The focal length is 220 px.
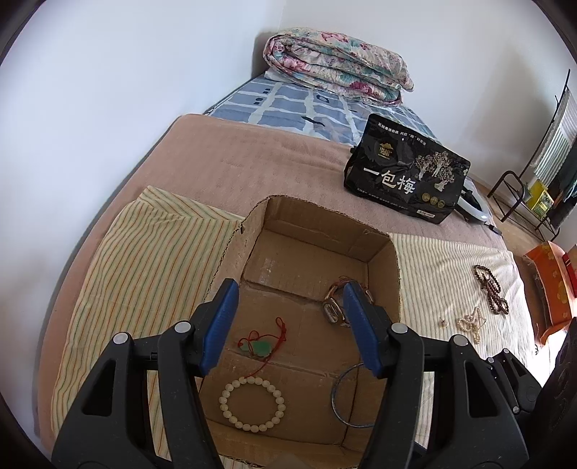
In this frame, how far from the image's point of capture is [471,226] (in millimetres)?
434

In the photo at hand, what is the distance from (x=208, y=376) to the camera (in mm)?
166

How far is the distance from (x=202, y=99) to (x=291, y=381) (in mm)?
668

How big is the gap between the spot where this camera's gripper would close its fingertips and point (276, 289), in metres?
0.116

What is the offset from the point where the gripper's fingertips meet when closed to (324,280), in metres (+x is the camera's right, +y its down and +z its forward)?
(0.042, 0.029, 0.130)

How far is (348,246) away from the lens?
11.08 inches

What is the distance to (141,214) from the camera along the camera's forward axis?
0.264m

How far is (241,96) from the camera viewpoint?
0.688 metres

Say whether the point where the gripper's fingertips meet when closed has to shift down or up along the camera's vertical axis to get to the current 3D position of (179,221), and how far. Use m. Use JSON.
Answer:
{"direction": "up", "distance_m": 0.043}

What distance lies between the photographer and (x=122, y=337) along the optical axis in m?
0.059

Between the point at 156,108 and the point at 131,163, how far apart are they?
0.123m

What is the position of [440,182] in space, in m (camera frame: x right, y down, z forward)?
(0.290, -0.087, 0.349)

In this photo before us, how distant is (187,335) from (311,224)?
220 mm

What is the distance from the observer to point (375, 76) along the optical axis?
32.16 inches

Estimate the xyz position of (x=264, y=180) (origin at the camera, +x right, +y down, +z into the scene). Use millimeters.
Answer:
(-41, -79, 369)

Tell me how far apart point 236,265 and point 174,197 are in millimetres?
158

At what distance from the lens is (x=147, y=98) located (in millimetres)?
298

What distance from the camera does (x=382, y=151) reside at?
0.343m

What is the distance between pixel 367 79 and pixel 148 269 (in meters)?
1.124

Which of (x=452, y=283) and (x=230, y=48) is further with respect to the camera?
(x=230, y=48)

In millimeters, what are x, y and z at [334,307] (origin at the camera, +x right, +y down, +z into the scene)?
(48, 85, 224)

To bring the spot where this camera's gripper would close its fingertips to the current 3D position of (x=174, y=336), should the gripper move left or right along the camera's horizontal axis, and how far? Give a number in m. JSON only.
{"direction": "left", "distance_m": 0.041}

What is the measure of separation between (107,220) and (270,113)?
52.5 centimetres

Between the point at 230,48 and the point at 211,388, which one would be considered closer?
the point at 211,388

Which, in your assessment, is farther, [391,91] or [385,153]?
[391,91]

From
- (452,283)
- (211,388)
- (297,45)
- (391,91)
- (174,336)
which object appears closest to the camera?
(174,336)

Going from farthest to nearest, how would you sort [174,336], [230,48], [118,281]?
[230,48]
[118,281]
[174,336]
